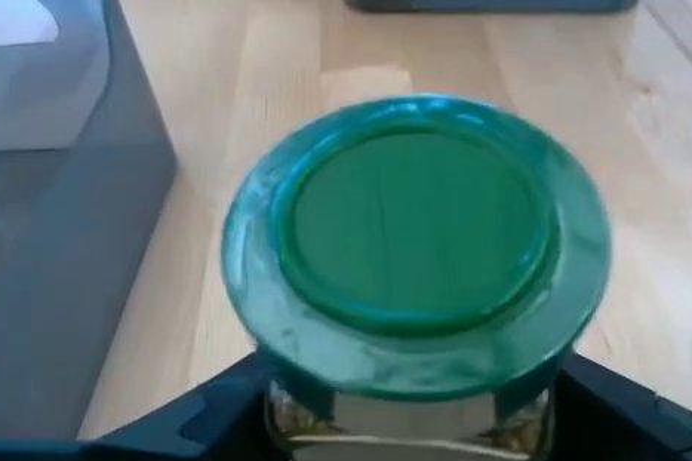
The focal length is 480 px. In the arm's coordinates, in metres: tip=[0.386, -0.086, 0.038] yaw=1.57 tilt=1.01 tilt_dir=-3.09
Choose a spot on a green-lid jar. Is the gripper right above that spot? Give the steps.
Green-lid jar: pixel (417, 289)
Going straight down, the gripper lands at: (411, 355)
Offset right in the image ≈ 0.000 m
Offset up in the image ≈ -0.020 m, after correcting for the viewing angle (in raw pixels, the point is above the landing spot)
Image right, in the arm's axes = (cos(yaw), sin(yaw)) = (cos(1.57), sin(1.57)) = (0.001, 1.000)
Image up, in the arm's axes = (-sin(yaw), cos(yaw)) = (-1.000, 0.001)
Move = offset right * image right + offset up * image up = 0.000 * (0.001, 1.000) + (-0.020) * (-1.000, 0.001) = (0.020, 0.000) m
New position = tip + move = (0.386, -0.086) + (0.020, 0.000) = (0.406, -0.086) m
Length of the move = sqrt(0.020^2 + 0.000^2) = 0.02000 m
Lined up (within 0.02 m)? 0.02000 >= 0.02, so no
